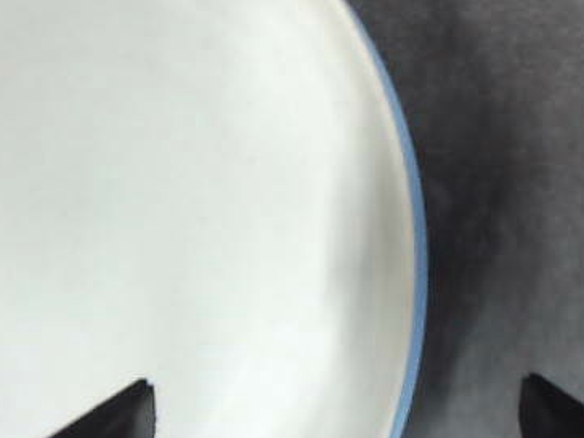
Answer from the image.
the spot at <397, 387> range from camera (meters): 0.14
closest to lens, the spot at <555, 416> or the white plate at <84, 199>: spot at <555, 416>
